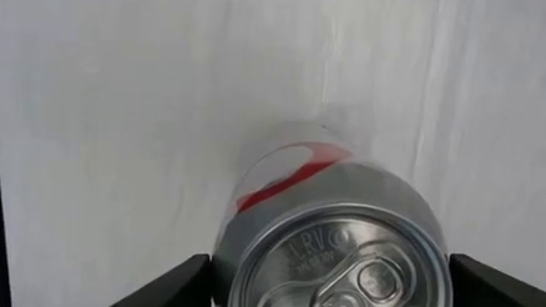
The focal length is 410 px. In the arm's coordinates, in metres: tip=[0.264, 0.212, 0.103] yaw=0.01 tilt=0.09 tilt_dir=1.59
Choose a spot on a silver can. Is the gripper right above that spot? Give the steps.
Silver can: at (333, 292)
Where the gripper would land: (336, 275)
Error right in the picture ≈ -0.001 m
Error up in the picture ≈ -0.003 m
Picture right, in the arm's axes = (cos(yaw), sin(yaw)) = (cos(0.01), sin(0.01)) = (1.000, 0.010)
Picture up, in the arm's axes = (-sin(yaw), cos(yaw)) = (-0.010, 1.000)
Move = error right × picture right + error up × picture up = -0.001 × (1.000, 0.010) + (-0.003) × (-0.010, 1.000) = (-0.001, -0.003) m
Goal = tip + move = (0.264, 0.212) + (-0.001, -0.003) = (0.263, 0.209) m
Length of the move = √((-0.001)² + (-0.003)²) = 0.003 m
Lined up (within 0.02 m)? 0.003 < 0.02, so yes
